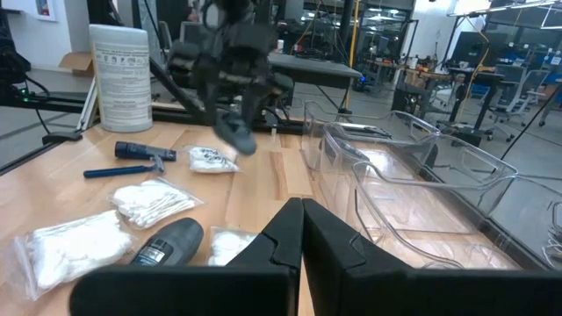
**distance from camera to the spot at pixel (449, 78)?
1: 2738 mm
2: 1670 mm
3: 7357 mm
4: 4488 mm**
4: 4488 mm

**Please tell me the depth of the spot at pixel (369, 144) as seen from the camera.
1: 540 mm
2: 766 mm**
2: 766 mm

**depth from camera for the spot at pixel (265, 185)
1: 706 mm
2: 483 mm**
2: 483 mm

**Depth reading at the spot at pixel (26, 255)?
1: 267 mm
2: 403 mm**
1: 267 mm

